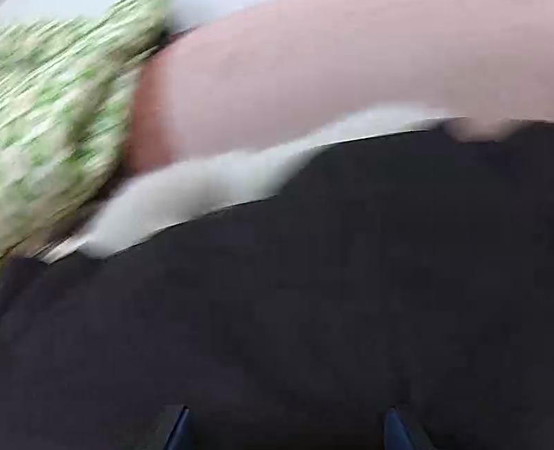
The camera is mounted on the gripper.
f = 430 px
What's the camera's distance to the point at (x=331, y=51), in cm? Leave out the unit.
44.1
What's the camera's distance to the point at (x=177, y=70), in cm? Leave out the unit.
51.9
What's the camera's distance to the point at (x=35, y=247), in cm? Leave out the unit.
58.0
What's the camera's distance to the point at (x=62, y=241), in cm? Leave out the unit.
56.5
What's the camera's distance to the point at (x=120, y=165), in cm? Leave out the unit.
53.2
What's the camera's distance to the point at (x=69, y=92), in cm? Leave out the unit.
45.7
